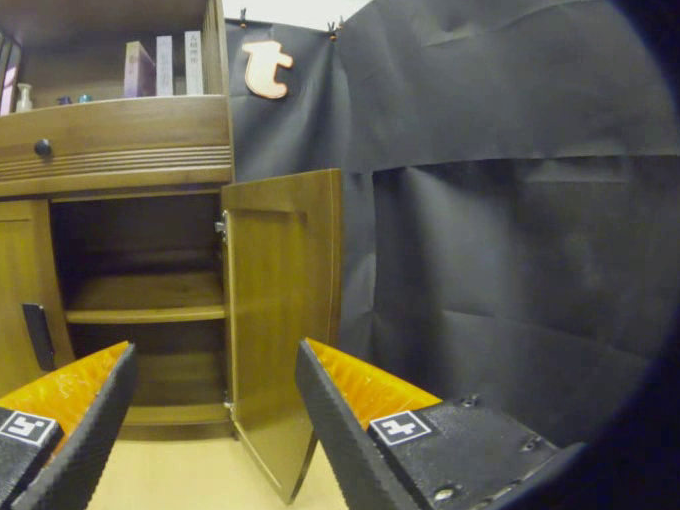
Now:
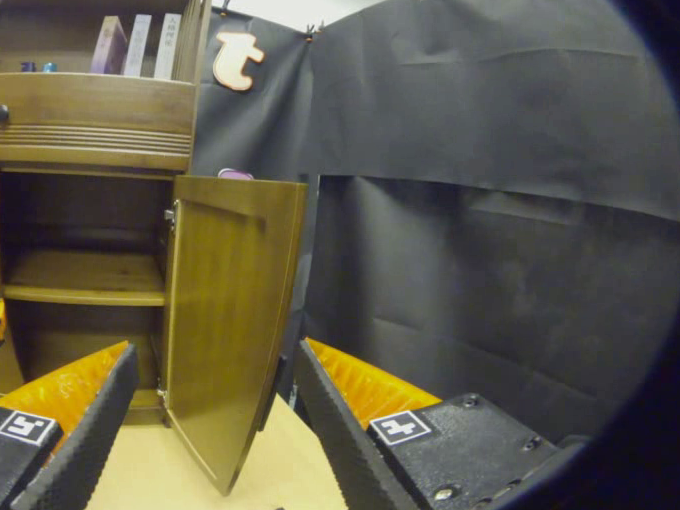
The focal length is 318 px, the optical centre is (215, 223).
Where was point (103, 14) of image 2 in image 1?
[124, 41]
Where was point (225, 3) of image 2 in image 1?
[242, 14]
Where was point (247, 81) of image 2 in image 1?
[282, 88]
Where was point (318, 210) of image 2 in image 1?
[376, 207]
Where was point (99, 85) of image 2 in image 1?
[132, 108]
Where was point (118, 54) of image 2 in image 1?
[148, 78]
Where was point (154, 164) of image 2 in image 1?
[198, 178]
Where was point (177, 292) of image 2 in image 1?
[235, 302]
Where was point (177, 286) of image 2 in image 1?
[235, 296]
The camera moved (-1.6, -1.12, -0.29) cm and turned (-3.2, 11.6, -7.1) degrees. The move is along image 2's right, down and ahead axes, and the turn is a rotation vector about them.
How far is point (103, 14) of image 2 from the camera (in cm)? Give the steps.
Match in image 1: (124, 41)
Lens distortion: too large to triangulate
Depth ≈ 68.0 cm
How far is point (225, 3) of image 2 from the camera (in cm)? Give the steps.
Match in image 1: (242, 14)
Lens distortion: too large to triangulate
Depth ≈ 94.1 cm
